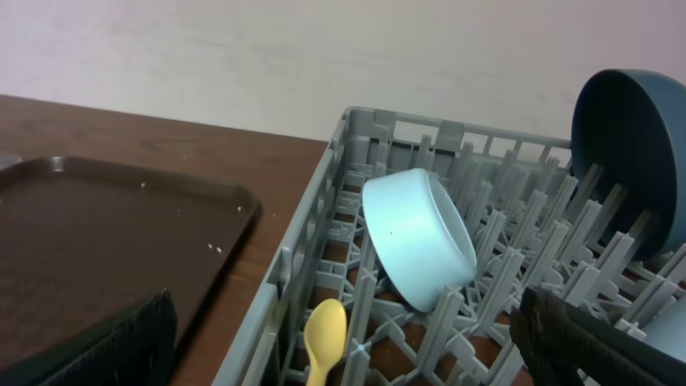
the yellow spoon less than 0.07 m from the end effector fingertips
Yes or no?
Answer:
No.
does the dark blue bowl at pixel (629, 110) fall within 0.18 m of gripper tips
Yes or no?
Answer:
No.
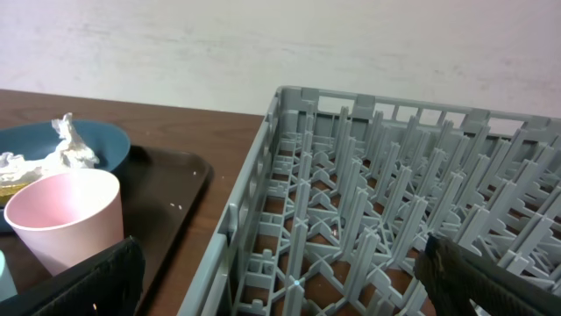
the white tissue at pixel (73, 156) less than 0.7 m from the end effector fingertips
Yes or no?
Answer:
Yes.
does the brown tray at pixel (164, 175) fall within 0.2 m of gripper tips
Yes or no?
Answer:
No.
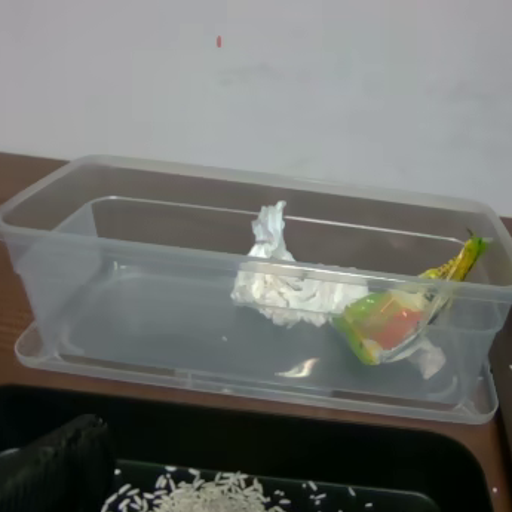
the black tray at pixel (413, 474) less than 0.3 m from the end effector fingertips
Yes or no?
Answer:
Yes.
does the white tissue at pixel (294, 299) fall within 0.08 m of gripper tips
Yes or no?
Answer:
No.
